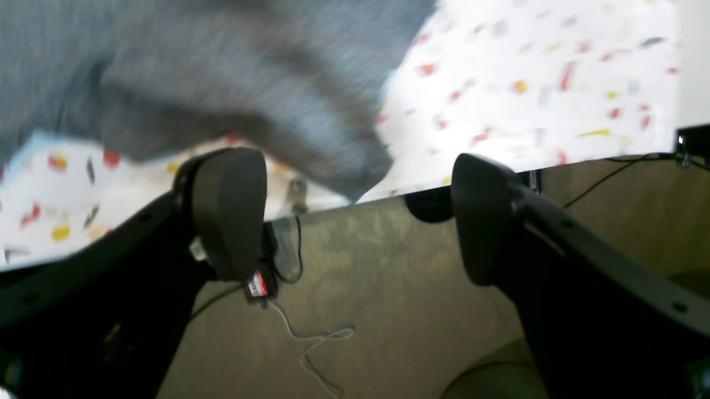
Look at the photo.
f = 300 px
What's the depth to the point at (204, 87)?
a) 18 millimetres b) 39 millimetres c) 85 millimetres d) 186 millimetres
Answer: d
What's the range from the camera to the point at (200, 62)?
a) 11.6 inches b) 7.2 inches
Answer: b
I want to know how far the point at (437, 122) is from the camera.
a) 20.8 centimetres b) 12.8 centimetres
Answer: a
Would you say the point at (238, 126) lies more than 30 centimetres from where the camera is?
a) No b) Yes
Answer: a
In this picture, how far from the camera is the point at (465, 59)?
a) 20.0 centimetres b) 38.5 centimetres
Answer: a
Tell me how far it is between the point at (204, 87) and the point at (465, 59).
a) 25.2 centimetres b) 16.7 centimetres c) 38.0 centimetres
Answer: b
